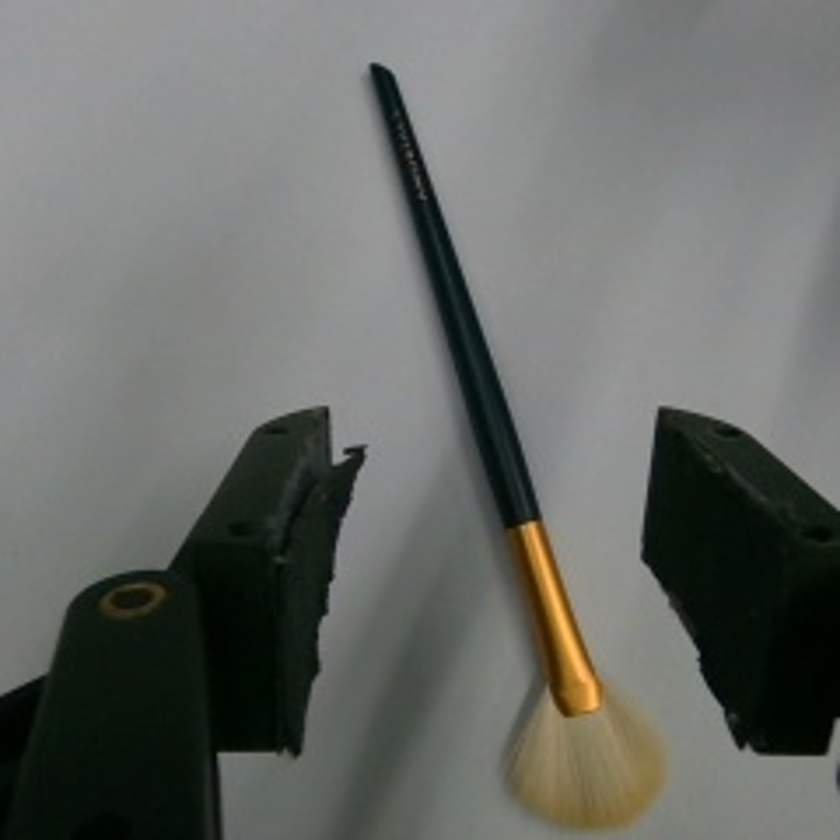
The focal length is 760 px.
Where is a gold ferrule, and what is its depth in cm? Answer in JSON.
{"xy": [572, 684], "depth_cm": 13.6}
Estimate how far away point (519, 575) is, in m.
0.14
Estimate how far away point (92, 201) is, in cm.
15.9
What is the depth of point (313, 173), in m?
0.17
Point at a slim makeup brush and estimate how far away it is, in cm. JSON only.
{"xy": [589, 750], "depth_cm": 13.4}
